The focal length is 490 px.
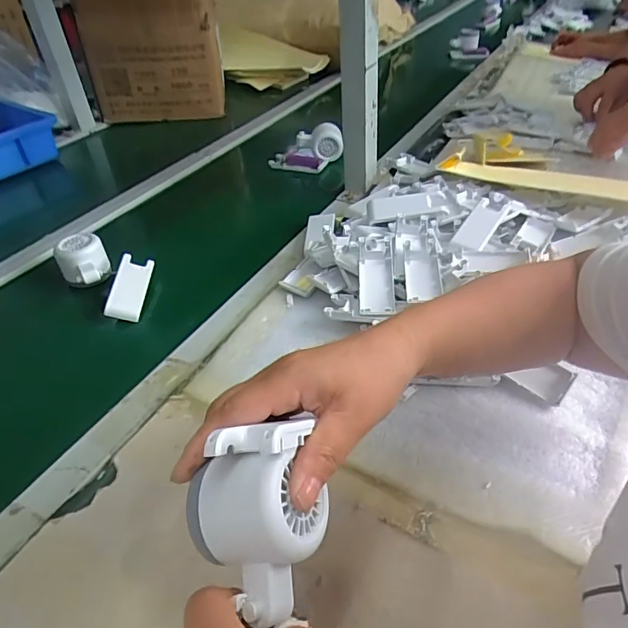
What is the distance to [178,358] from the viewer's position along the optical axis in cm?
52.8

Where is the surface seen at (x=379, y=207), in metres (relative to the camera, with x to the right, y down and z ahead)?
(0.086, -0.140, 0.639)

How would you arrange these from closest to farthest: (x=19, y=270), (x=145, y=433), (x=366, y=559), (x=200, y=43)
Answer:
1. (x=366, y=559)
2. (x=145, y=433)
3. (x=19, y=270)
4. (x=200, y=43)

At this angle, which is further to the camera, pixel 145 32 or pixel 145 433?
pixel 145 32

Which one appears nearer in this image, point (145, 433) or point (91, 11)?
point (145, 433)

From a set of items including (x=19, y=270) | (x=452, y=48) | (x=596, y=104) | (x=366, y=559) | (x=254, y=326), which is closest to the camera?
(x=366, y=559)

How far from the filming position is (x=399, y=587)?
1.155ft

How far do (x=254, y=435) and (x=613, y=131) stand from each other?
0.763 meters

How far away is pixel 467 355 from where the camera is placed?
326mm

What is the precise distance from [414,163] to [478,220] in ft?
0.823

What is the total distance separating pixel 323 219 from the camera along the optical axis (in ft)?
2.357

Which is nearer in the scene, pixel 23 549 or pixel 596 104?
pixel 23 549

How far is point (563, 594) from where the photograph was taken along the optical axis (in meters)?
0.338

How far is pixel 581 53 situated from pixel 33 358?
138.3 centimetres

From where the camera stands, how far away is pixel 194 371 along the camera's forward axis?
19.99 inches

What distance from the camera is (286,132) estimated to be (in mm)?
1201

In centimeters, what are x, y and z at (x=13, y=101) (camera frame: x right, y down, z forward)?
(-60.4, -42.8, 99.2)

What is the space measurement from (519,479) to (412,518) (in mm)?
96

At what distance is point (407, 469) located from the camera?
41.5cm

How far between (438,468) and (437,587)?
0.092 meters

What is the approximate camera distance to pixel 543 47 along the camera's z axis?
1309mm

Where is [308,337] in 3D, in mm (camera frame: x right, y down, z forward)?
(-6, 26, 550)

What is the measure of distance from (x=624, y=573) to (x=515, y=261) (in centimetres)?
37.7
